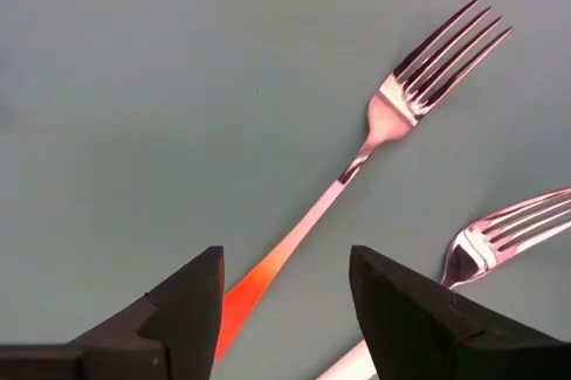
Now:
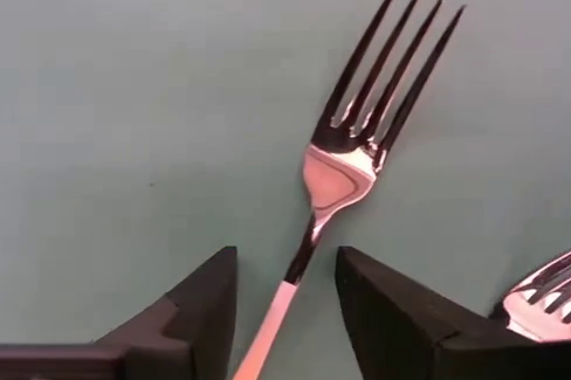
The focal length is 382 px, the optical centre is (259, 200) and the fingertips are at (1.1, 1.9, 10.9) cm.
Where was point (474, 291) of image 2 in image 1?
[450, 214]
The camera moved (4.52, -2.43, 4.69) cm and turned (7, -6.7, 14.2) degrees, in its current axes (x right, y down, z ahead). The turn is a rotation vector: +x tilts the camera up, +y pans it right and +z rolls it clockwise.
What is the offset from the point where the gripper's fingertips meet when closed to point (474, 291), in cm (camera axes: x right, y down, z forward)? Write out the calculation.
Match in image 1: (450, 214)
Lens distortion: small
With the camera's turn undone = (450, 214) rotated by (-7, 6.7, -14.2) degrees = (514, 206)
Parallax in y = 206 - 291 = -85 px
Pixels from centre = 206 - 200 = 6 px
Depth = (focal length · move down - pixels from centre · move ahead) / parallax = (382 · (-2.43) - 6 · 4.69) / (-85) = (-928.26 - 28.14) / (-85) = -956.4 / (-85) = 11.3 cm
Right of the camera = (x - centre x) · depth / focal length = (474 - 259) · 11.3 / 382 = 6.4 cm
Down from the camera = (y - centre y) · depth / focal length = (291 - 200) · 11.3 / 382 = 2.7 cm
Offset = (right, down, depth) - fingertips = (6.4, 2.7, 11.3) - (1.1, 1.9, 10.9) = (5.3, 0.8, 0.4) cm
Between the fingers? no
